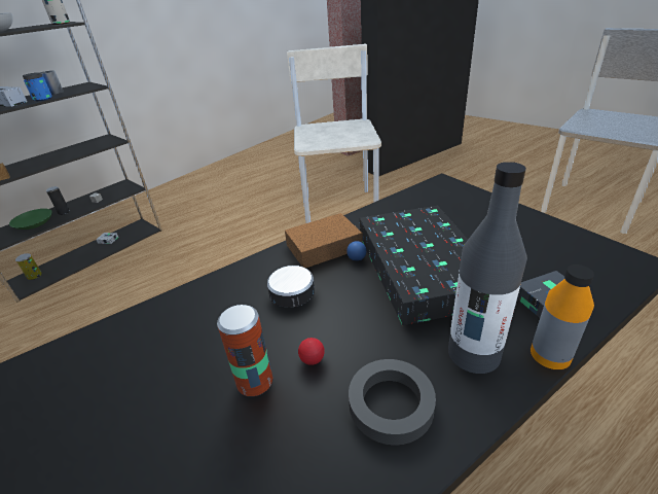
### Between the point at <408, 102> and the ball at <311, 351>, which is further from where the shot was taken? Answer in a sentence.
That's the point at <408, 102>.

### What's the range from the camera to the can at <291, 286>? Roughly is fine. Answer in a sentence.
The camera is 71 cm from the can at <291, 286>.

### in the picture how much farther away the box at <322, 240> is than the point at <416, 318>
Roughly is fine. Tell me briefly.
About 16 cm.

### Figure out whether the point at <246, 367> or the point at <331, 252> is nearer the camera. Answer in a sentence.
I'd say the point at <246, 367>.

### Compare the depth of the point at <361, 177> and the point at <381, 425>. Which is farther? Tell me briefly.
The point at <361, 177>.

